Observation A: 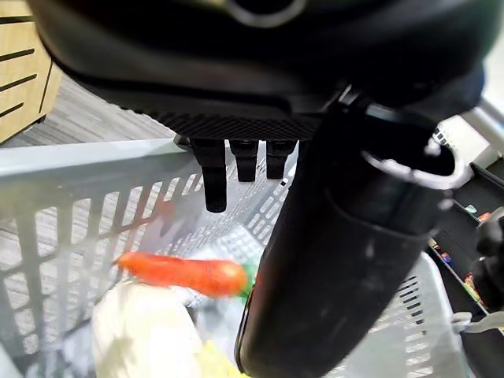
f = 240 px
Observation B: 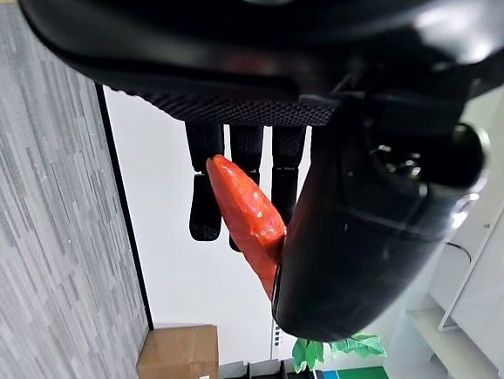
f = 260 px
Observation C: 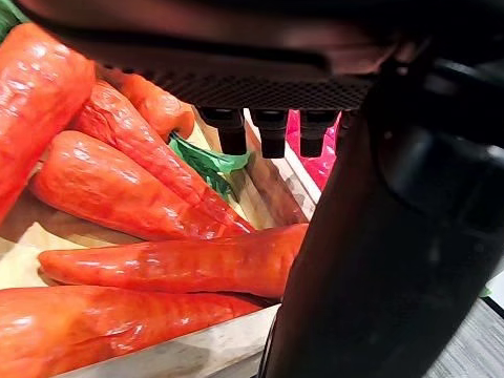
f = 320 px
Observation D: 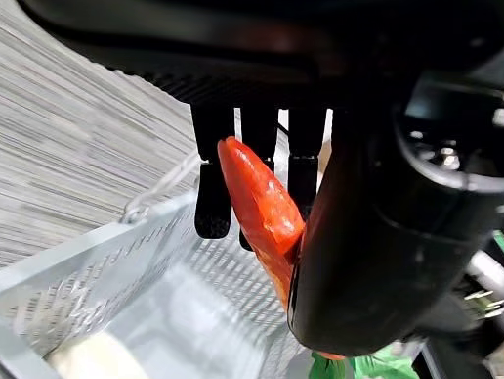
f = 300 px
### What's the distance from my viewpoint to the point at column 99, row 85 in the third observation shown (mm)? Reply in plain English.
Roughly 186 mm from the viewpoint.

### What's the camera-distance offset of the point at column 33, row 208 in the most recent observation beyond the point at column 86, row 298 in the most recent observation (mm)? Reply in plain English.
It's 498 mm farther away.

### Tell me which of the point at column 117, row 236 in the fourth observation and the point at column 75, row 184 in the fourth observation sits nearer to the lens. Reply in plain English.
The point at column 117, row 236 in the fourth observation is the nearer one.

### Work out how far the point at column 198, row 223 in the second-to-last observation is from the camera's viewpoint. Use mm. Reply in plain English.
177 mm or so.

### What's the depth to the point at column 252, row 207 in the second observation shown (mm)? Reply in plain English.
I'd say 101 mm.

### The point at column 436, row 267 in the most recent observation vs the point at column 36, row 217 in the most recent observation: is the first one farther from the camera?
nope

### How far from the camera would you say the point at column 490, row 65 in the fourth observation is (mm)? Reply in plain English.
Close to 47 mm.

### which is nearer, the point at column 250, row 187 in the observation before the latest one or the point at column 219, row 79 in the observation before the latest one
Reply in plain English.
The point at column 219, row 79 in the observation before the latest one, it seems.

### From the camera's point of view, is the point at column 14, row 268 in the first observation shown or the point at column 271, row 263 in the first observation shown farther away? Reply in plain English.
The point at column 14, row 268 in the first observation shown.

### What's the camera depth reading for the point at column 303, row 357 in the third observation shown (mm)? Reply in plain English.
Looks like 70 mm.

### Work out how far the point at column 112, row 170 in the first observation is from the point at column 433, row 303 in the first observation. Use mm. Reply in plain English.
I'd say 351 mm.

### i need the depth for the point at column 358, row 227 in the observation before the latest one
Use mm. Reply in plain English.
Approximately 53 mm.

